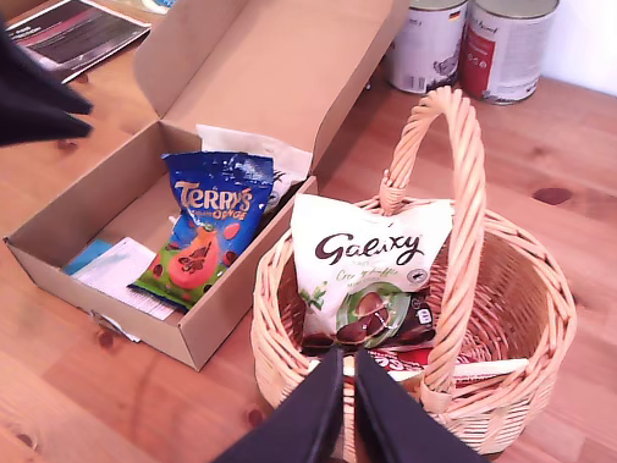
- How far is the white pouch seen at [369, 277] located from the spot at [133, 340]? Give it in centimeters.
= 23
- Depth of the white pouch seen at [369, 277] from the viewer? Give it in centimeters.
= 38
- Okay, how far behind the dark blue pouch seen at [203, 229] does the spot at [227, 20] sit? Give it in centimeters.
= 13
- what depth is the spot at [527, 103] at
Give it in centimeters.
= 70
